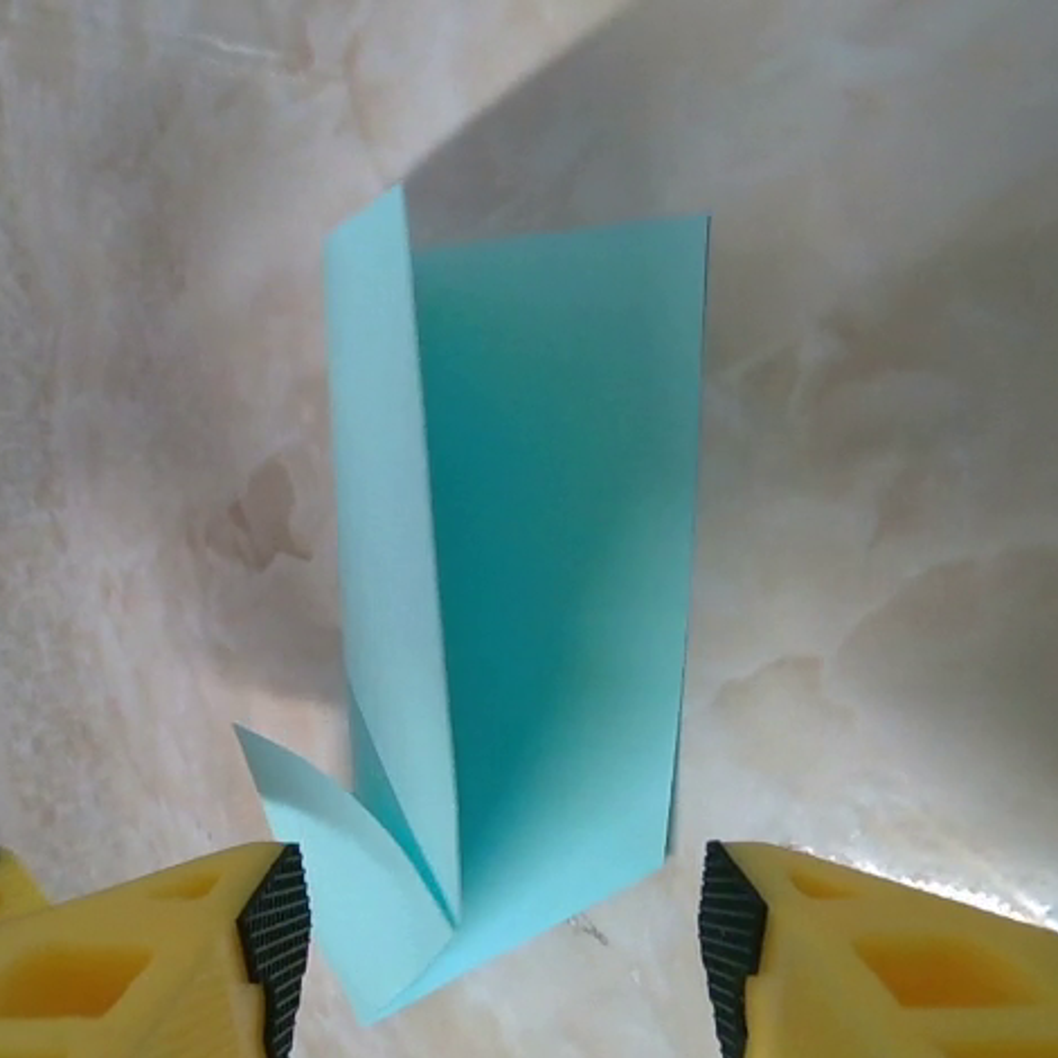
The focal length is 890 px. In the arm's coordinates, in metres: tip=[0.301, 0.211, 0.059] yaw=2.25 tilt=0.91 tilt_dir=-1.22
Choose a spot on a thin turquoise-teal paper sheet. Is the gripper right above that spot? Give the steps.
Thin turquoise-teal paper sheet: pixel (516, 377)
Going straight down, the gripper lands at: (776, 757)
Offset right in the image: about -0.053 m
Offset up in the image: about 0.053 m
Image right, in the arm's axes = (cos(yaw), sin(yaw)) = (cos(2.25), sin(2.25)) = (-0.628, 0.778)
Image up, in the arm's axes = (-sin(yaw), cos(yaw)) = (-0.778, -0.628)
Move = offset right * image right + offset up * image up = -0.053 * (-0.628, 0.778) + 0.053 * (-0.778, -0.628) = (-0.008, -0.075) m
Target = tip + move = (0.301, 0.211) + (-0.008, -0.075) = (0.293, 0.136) m
Length of the move = sqrt((-0.008)^2 + (-0.075)^2) = 0.075 m
Lined up (within 0.02 m)? 0.075 >= 0.02, so no
